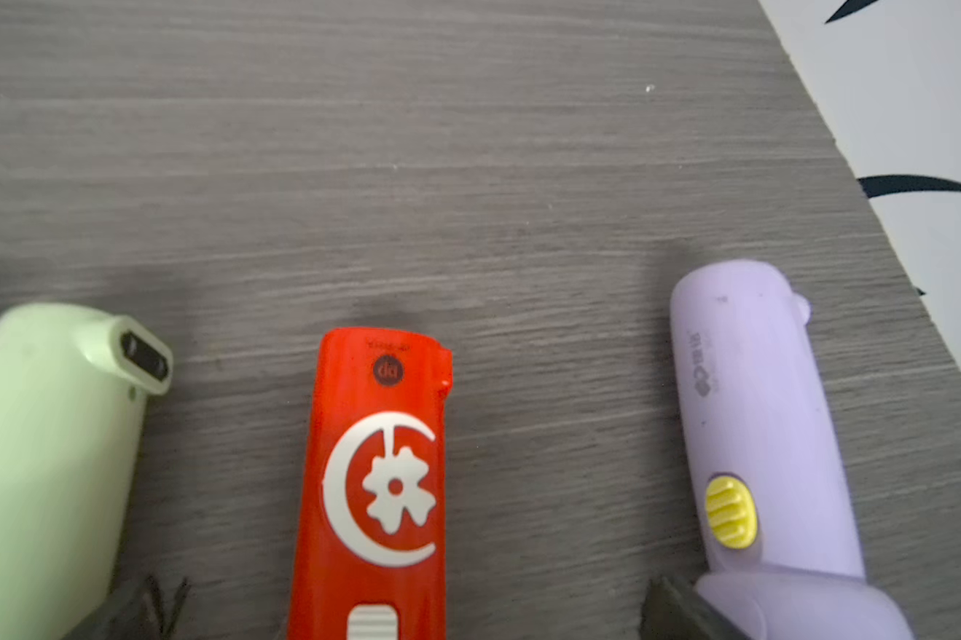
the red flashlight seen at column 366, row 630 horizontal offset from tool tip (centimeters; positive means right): -1.0
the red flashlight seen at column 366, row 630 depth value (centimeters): 9.7
